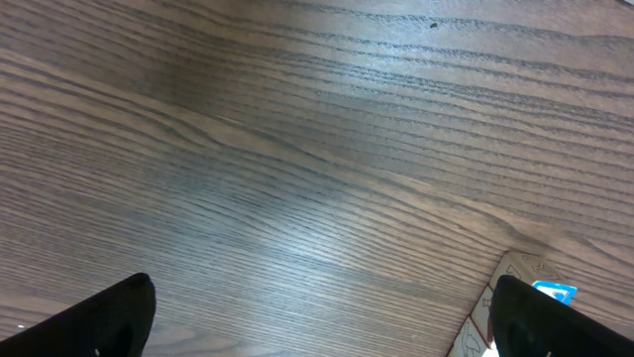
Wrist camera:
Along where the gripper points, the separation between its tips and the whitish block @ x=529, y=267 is 3 inches.
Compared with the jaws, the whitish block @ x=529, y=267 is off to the right.
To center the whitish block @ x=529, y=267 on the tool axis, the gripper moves 5 inches to the right and 3 inches down.
